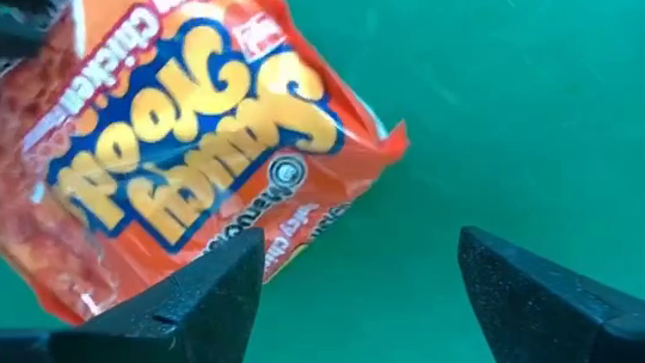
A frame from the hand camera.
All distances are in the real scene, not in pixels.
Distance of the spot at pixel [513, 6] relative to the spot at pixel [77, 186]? 0.151m.
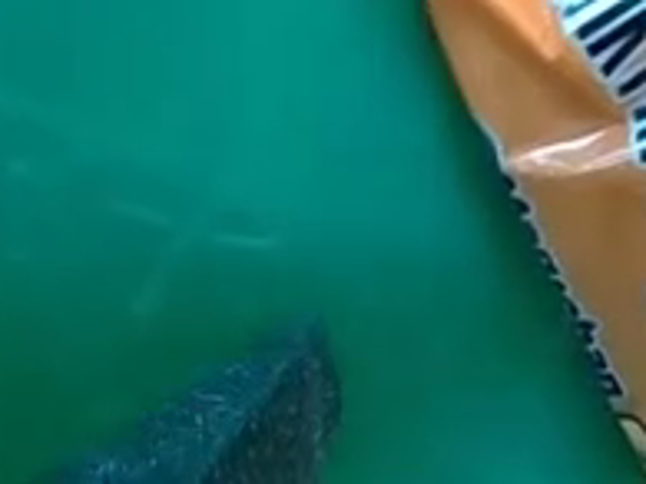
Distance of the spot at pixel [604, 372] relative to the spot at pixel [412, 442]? 0.020m.
